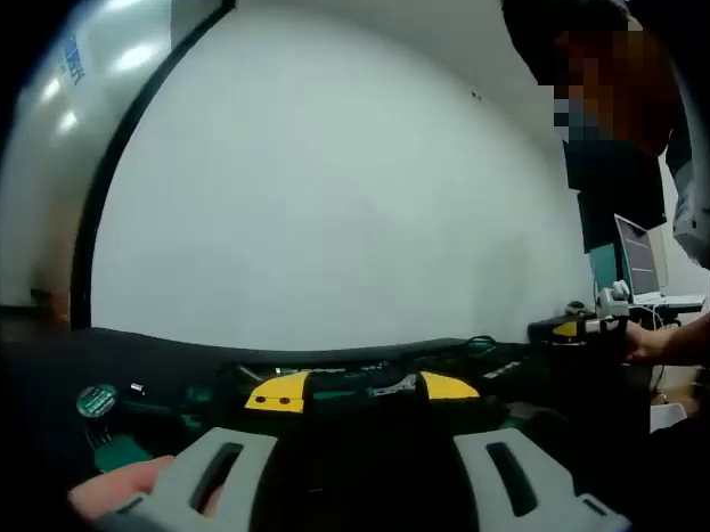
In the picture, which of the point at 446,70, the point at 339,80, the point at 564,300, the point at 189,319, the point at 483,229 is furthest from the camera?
the point at 564,300

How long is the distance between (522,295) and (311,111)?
1.368 metres

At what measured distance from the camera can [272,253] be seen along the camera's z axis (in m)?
0.616

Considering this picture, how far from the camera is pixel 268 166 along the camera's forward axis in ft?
2.069

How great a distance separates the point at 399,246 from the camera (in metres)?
0.789

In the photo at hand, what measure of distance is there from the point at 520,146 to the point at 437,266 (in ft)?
4.959

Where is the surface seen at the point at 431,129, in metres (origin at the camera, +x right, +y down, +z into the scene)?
(0.348, -0.636, 0.949)

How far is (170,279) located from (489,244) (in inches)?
48.79

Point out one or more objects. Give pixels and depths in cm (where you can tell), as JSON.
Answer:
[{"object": "dark bench", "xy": [63, 349]}, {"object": "toolbox", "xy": [370, 376], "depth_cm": 30.1}]

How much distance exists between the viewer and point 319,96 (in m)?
0.728

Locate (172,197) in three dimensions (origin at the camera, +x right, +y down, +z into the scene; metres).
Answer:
(-0.502, -0.187, 0.502)

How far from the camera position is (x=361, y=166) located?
0.764 meters

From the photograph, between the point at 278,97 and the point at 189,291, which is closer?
the point at 189,291

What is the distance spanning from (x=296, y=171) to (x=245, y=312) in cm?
42.6

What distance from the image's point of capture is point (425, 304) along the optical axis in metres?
0.810

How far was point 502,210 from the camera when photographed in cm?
110.9

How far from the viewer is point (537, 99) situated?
1189 mm

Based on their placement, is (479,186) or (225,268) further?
(479,186)
